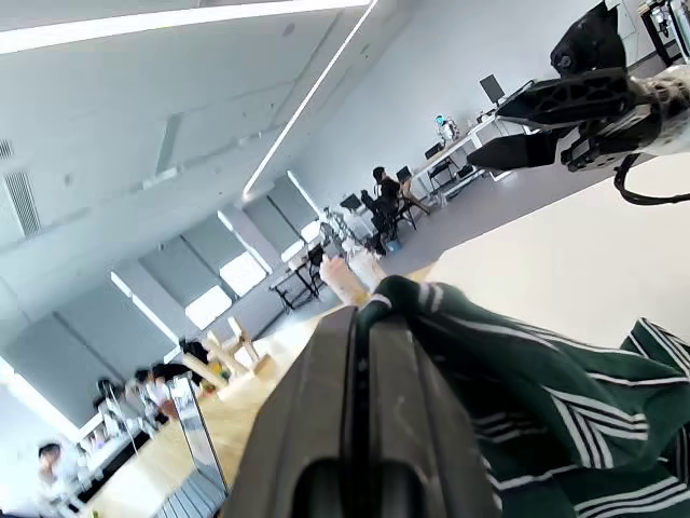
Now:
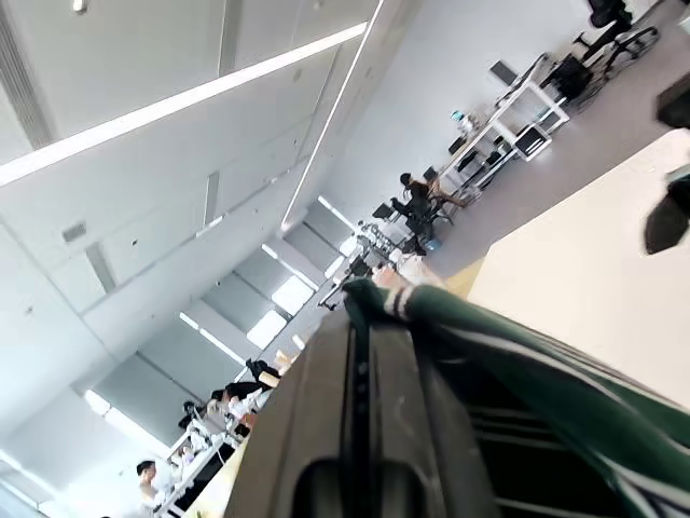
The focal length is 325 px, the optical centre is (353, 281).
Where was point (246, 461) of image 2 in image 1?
on the gripper
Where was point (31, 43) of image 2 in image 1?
out of view
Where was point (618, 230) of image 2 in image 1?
[561, 256]
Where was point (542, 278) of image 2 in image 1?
[483, 291]
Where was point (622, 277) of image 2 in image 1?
[556, 302]
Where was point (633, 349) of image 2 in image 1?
hidden
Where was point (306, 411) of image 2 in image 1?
on the gripper
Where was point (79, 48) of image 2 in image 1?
out of view
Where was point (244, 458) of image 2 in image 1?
on the gripper
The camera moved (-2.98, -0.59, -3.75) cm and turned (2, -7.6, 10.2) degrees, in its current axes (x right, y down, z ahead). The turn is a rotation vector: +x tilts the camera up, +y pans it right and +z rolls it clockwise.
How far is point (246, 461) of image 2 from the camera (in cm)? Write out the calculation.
In image 1: it moves with the camera, so can't triangulate
Depth by eye ≈ 6.2 cm
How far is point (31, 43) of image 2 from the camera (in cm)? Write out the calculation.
In image 1: out of view, so can't triangulate
Depth by eye ≈ 155.8 cm
